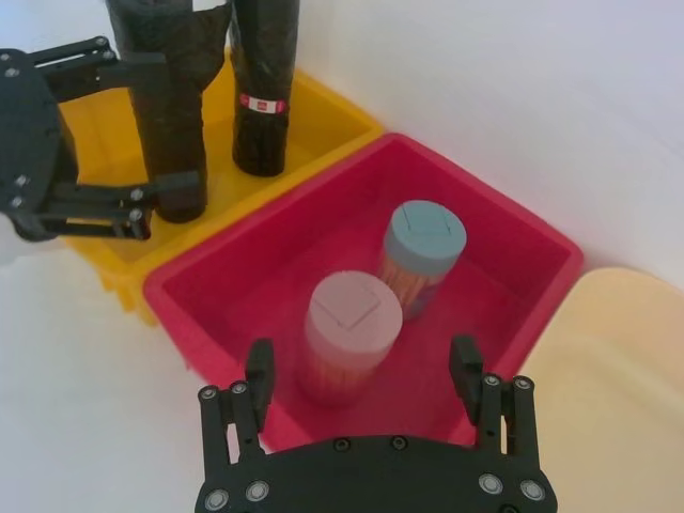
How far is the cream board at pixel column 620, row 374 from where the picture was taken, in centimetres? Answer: about 30.4 cm
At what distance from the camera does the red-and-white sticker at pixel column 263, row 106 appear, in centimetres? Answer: about 31.9 cm
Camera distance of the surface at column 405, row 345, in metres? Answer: about 0.296 m
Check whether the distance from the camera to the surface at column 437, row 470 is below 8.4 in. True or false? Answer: true
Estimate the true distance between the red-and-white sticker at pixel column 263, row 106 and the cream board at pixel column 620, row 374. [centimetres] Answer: about 33.2 cm
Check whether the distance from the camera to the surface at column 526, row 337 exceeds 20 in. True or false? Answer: false
